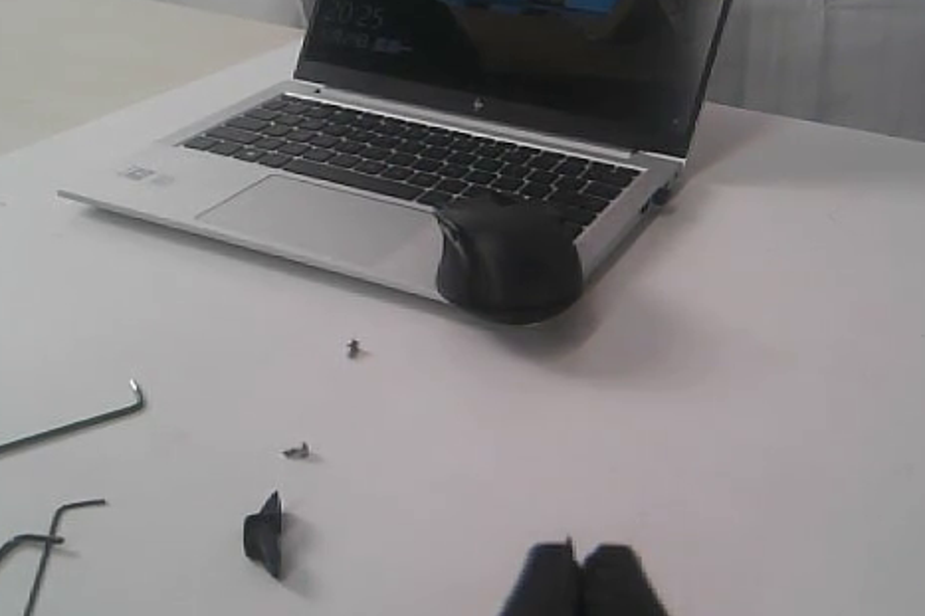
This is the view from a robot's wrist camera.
> Reading the picture as a north-up map, is the mouse further north than the laptop?
A: no
B: yes
A
> Treating the picture as a map oriented with north at the top, which is further south: the laptop or the mouse?
A: the mouse
B: the laptop
A
